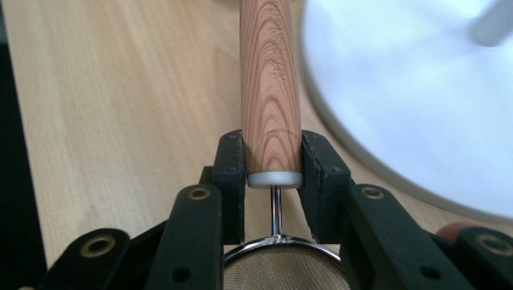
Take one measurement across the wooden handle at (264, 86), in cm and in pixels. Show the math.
Physical size ≈ 2.2 cm
Endpoints: (242, 87), (297, 85)
Size in the image = √((297 − 242)² + (87 − 85)²) = 55 px
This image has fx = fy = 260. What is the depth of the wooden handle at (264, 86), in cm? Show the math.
Distance from the camera = focal length × physical size / size in the image = 260 × 2.2 / 55 = 10.4 cm
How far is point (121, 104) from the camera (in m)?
0.16
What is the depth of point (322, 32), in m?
0.15
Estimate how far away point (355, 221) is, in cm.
6.7
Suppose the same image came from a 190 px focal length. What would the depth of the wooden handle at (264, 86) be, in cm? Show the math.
Distance from the camera = focal length × physical size / size in the image = 190 × 2.2 / 55 = 7.6 cm
